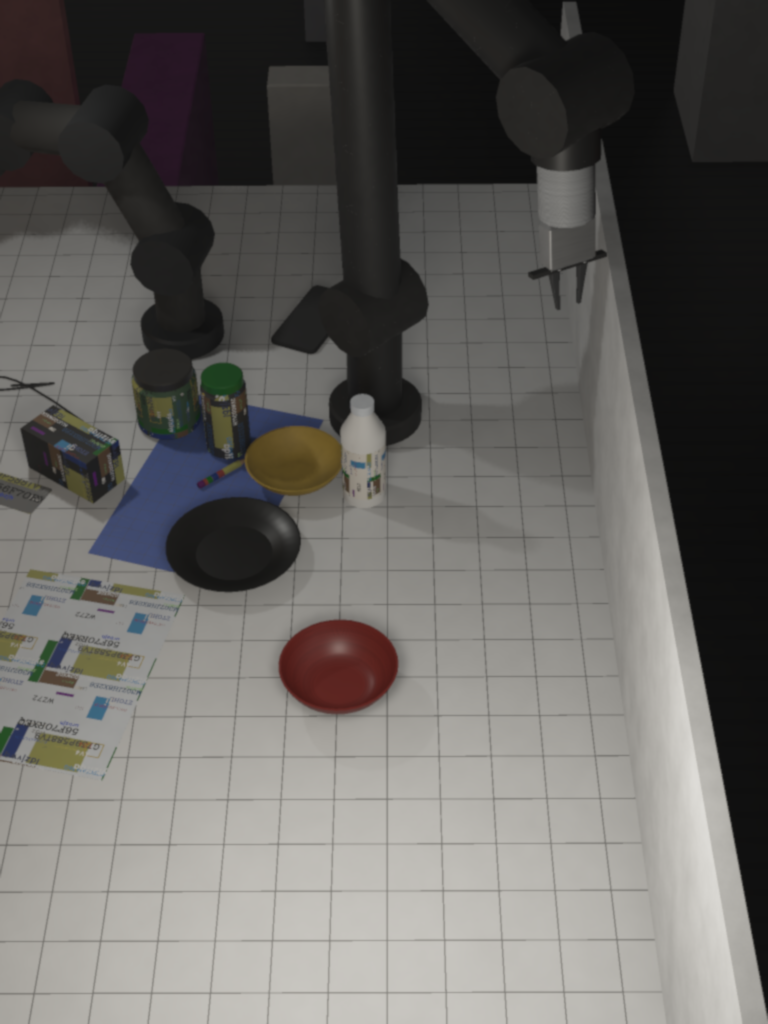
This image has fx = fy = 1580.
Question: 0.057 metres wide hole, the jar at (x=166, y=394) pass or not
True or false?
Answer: False

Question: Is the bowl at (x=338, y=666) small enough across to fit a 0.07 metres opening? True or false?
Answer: False

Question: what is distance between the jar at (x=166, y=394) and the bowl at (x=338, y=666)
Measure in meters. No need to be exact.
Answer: 0.5 metres

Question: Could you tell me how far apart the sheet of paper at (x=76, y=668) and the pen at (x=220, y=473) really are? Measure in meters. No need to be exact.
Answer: 0.4 metres

